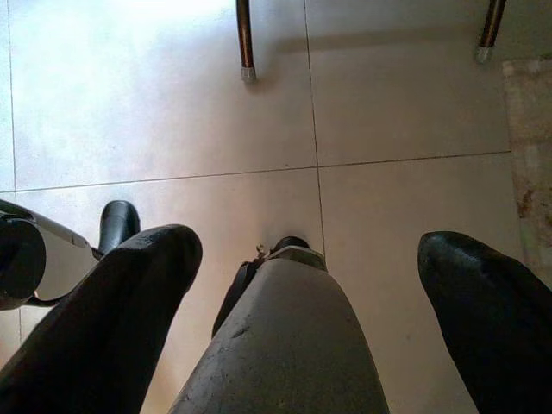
[INFO] the surface at 339,396 camera depth: 8.7 cm.
[INFO] the surface at 349,90 depth: 61.8 cm.
[INFO] which farther the surface at 38,270 vs the surface at 232,153: The surface at 232,153.
[INFO] distance the surface at 232,153 to the surface at 38,270: 38.6 cm.
[INFO] the surface at 227,197 distance to camera: 63.2 cm.
[INFO] true distance the surface at 339,396 to the surface at 227,197: 55.7 cm.
[INFO] point-to-point distance the surface at 199,84–the surface at 191,53: 6.0 cm.
